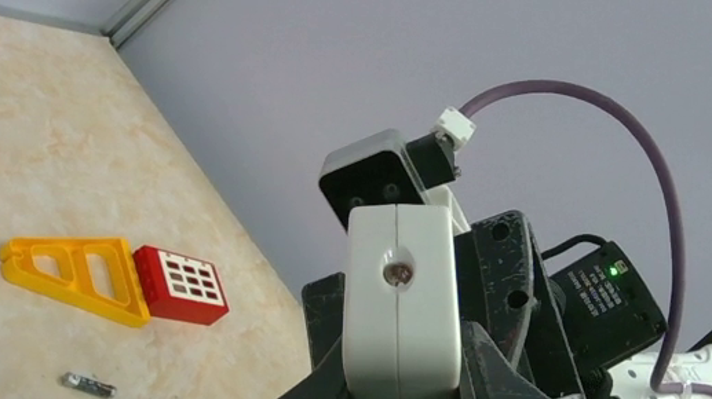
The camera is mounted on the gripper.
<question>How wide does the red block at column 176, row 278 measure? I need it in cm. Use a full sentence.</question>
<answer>In reality, the red block at column 176, row 278 is 9.2 centimetres wide.</answer>
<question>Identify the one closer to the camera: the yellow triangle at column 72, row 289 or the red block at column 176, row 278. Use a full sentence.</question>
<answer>In the comparison between the yellow triangle at column 72, row 289 and the red block at column 176, row 278, the closer to the camera is the yellow triangle.</answer>
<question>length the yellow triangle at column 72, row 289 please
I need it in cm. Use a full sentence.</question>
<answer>In the real world, the longest dimension of the yellow triangle at column 72, row 289 is about 11.8 centimetres.</answer>
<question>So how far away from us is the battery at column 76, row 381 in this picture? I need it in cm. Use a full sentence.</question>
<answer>Looking through the camera, the battery at column 76, row 381 is about 46.9 centimetres away.</answer>
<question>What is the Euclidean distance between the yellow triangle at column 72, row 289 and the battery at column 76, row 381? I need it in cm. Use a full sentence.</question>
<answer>The segment joining the yellow triangle at column 72, row 289 and the battery at column 76, row 381 has a length of 8.7 centimetres.</answer>
